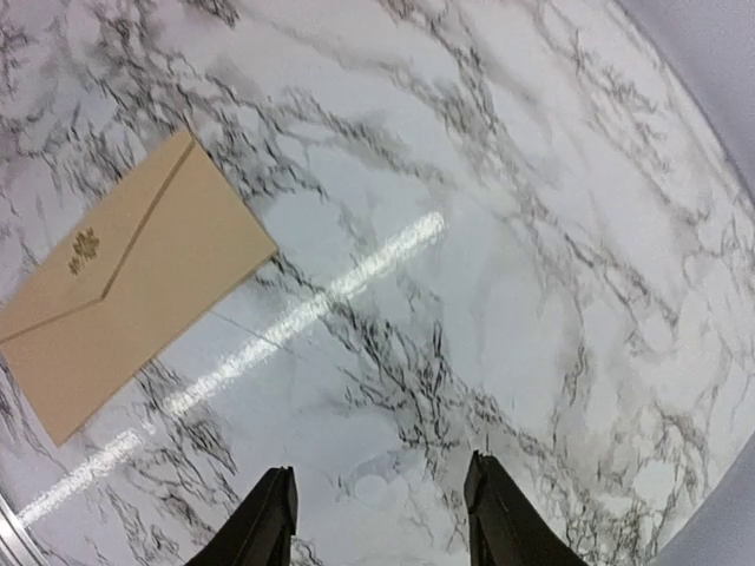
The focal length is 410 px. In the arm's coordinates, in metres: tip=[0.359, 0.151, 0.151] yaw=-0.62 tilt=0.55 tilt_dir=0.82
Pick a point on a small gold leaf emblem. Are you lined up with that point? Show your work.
Small gold leaf emblem: at (87, 242)
Where the gripper would land: (350, 391)
Gap right in the image ~ -0.178 m
Gap up in the image ~ 0.091 m
Image right, in the arm's axes = (cos(yaw), sin(yaw)) = (cos(-0.62), sin(-0.62)) = (0.814, -0.581)
Image up, in the arm's axes = (-sin(yaw), cos(yaw)) = (0.581, 0.814)
Move = gap right * image right + gap up * image up = -0.178 * (0.814, -0.581) + 0.091 * (0.581, 0.814) = (-0.092, 0.177) m
Target = tip + move = (0.359, 0.151) + (-0.092, 0.177) = (0.267, 0.328) m
Length of the move = sqrt((-0.092)**2 + 0.177**2) = 0.199 m
Lined up (within 0.02 m)? 0.199 >= 0.02, so no
